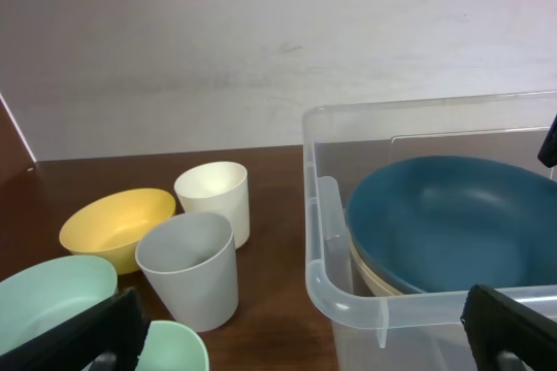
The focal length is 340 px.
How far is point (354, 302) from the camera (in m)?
0.155
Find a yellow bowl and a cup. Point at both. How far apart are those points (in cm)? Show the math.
Yellow bowl: pixel (102, 232), depth ≈ 39.8 cm
Cup: pixel (211, 186), depth ≈ 37.8 cm
Gap in the image plane ≈ 14.8 cm
Depth gap = 39.8 - 37.8 = 2.0 cm
Straight-line distance = √(gap in the image plane² + depth gap²) = √(14.8² + 2.0²) = 14.9 cm
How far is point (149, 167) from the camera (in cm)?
60.1
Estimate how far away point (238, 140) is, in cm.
63.4
